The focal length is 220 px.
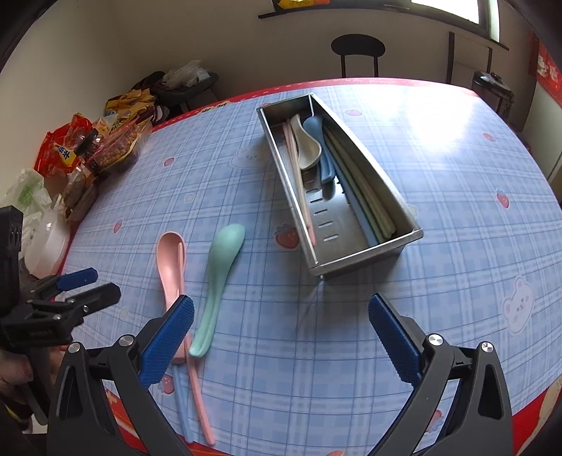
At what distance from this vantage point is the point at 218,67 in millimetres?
897

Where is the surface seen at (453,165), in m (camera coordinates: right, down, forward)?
(0.238, -0.093, 0.213)

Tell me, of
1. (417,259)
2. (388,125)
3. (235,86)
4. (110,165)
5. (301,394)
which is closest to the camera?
(301,394)

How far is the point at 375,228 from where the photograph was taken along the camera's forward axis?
0.648 feet

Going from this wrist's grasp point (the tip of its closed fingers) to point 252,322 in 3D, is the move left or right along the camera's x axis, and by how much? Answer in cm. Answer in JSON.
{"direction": "left", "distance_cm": 2.6}

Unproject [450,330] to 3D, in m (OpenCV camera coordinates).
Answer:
(0.152, 0.087, 0.132)

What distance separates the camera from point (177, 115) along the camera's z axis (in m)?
0.89

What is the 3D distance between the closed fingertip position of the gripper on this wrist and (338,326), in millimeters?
74

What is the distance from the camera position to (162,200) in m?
0.31

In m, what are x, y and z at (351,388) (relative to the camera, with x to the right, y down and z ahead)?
(0.058, 0.127, 0.136)

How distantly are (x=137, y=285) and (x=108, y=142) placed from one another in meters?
0.40

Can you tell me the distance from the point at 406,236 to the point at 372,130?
21.0 cm

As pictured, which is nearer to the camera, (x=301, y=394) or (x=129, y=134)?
(x=301, y=394)

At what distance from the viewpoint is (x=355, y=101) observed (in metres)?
0.33

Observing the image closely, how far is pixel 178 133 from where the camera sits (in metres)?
0.43

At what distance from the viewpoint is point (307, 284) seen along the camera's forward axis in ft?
0.63

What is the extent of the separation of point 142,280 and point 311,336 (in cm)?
22.6

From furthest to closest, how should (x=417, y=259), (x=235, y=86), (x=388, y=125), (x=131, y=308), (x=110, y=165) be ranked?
1. (x=235, y=86)
2. (x=110, y=165)
3. (x=388, y=125)
4. (x=131, y=308)
5. (x=417, y=259)

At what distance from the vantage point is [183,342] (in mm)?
182

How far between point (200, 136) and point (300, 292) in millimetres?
371

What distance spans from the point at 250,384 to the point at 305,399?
50mm

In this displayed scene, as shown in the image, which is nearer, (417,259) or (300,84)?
(417,259)

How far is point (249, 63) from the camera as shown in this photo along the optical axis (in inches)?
34.96

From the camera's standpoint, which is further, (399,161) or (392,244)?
(399,161)

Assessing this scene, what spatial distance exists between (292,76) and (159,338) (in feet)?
4.18

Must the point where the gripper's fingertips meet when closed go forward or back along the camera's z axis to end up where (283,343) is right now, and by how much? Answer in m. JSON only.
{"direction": "forward", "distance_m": 0.041}

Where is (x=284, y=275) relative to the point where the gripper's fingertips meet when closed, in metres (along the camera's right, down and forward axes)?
(0.003, 0.003, 0.074)
